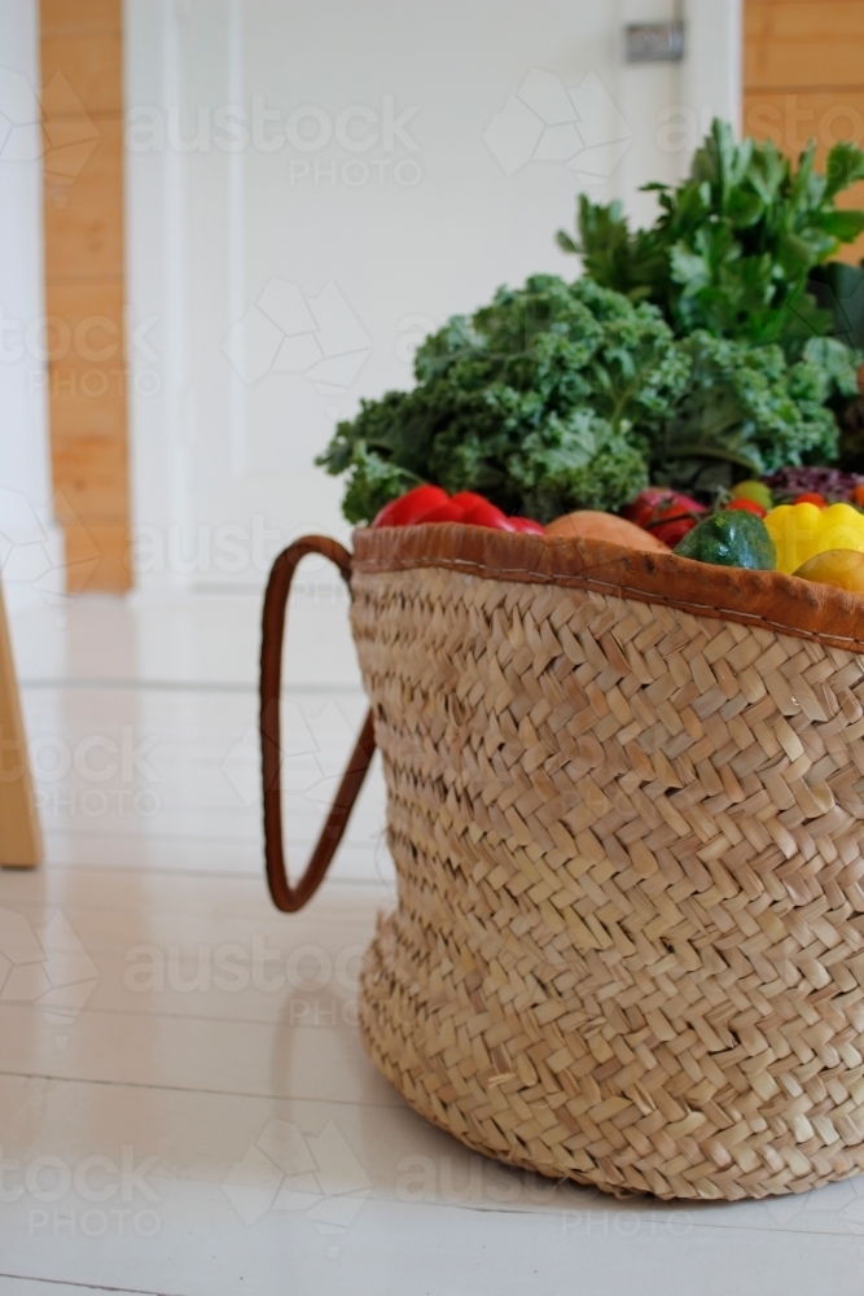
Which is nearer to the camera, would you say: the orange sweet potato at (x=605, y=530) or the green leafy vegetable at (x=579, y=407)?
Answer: the orange sweet potato
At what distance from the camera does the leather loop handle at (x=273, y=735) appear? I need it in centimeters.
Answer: 117.4 cm
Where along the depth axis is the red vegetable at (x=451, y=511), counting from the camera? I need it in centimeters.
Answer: 106.2 cm
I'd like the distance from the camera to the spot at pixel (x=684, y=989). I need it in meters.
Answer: 0.929 m
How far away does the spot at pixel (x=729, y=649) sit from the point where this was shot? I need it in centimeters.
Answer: 86.9 cm
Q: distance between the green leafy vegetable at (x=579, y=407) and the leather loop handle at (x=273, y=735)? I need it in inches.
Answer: 11.3 in
